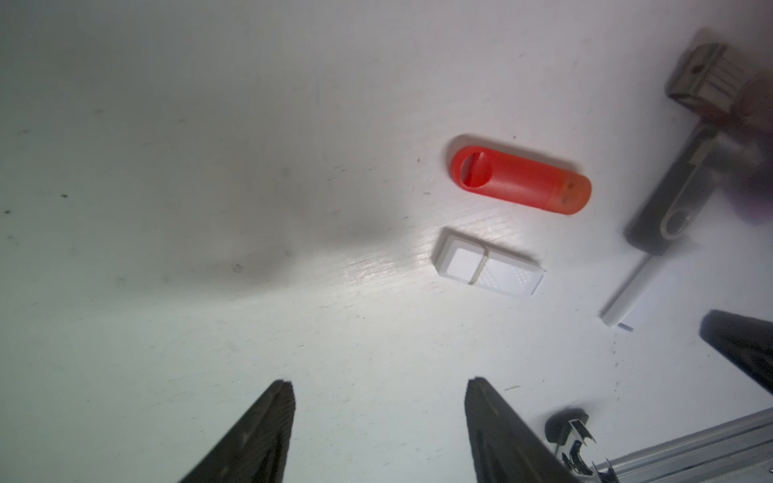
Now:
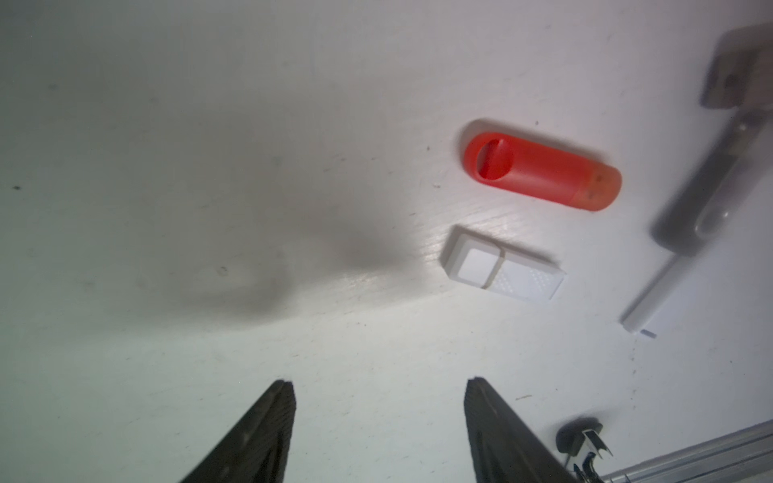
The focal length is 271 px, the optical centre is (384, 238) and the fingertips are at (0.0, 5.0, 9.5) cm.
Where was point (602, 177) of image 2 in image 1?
[573, 184]
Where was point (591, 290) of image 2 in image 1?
[571, 287]
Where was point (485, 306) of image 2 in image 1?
[472, 301]
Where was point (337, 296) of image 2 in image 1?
[339, 291]
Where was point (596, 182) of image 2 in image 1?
[568, 189]
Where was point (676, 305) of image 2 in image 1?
[649, 301]
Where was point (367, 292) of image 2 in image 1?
[365, 288]
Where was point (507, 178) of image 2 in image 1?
[488, 185]
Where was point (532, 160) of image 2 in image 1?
[510, 170]
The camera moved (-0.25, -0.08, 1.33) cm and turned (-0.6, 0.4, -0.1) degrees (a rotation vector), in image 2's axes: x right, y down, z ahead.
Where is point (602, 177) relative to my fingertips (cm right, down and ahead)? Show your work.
Match in image 1: (573, 184)
Lens distortion: small
With the camera's turn undone = (573, 184) rotated by (0.6, -0.4, 0.1) degrees = (571, 182)
Shift in x = 571 - 602 = -31 px
Pixels from centre = 571 - 384 = 187 px
Depth = (focal length * move right - pixels from centre * move ahead) / shift = (271 * (-0.25) - 187 * 1.33) / (-31) = (-67.75 - 248.71) / (-31) = -316.46 / (-31) = 10.2 cm
Right of the camera = (x - centre x) * depth / focal length = (602 - 384) * 10.2 / 271 = 8.2 cm
Down from the camera = (y - centre y) * depth / focal length = (177 - 238) * 10.2 / 271 = -2.3 cm
Offset = (right, down, depth) - fingertips = (8.2, -2.3, 10.2) - (0.0, 5.0, 9.5) = (8.2, -7.3, 0.7) cm
Between the fingers? no
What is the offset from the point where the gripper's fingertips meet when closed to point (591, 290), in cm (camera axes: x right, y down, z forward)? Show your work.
Match in image 1: (571, 287)
Lens distortion: small
With the camera's turn undone = (571, 287) rotated by (0.6, -0.4, 0.1) degrees = (568, 284)
Shift in x = 568 - 591 = -23 px
Pixels from centre = 568 - 384 = 184 px
Depth = (focal length * move right - pixels from centre * move ahead) / shift = (271 * (-0.25) - 184 * 1.33) / (-23) = (-67.75 - 244.72) / (-23) = -312.47 / (-23) = 13.6 cm
Right of the camera = (x - centre x) * depth / focal length = (591 - 384) * 13.6 / 271 = 10.4 cm
Down from the camera = (y - centre y) * depth / focal length = (290 - 238) * 13.6 / 271 = 2.6 cm
Offset = (right, down, depth) - fingertips = (10.4, 2.6, 13.6) - (0.0, 5.0, 9.5) = (10.4, -2.4, 4.1) cm
Between the fingers? no
